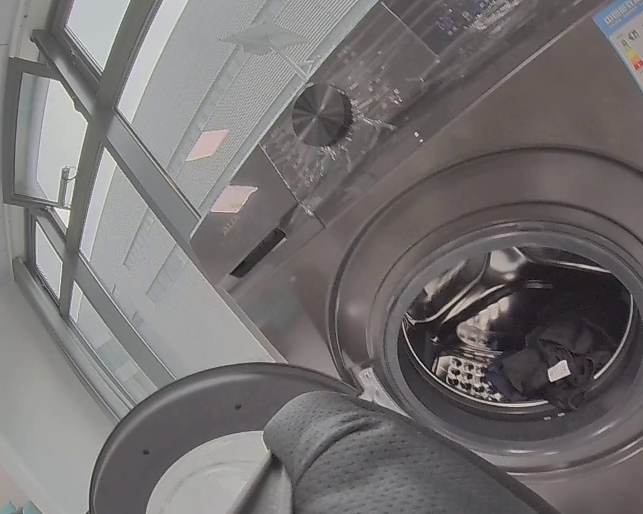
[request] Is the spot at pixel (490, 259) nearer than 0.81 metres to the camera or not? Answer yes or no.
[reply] yes
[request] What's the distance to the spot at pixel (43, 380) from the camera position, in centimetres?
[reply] 263 centimetres
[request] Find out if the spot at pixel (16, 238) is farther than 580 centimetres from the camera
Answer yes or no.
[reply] no
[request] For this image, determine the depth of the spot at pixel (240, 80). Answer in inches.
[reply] 46 inches
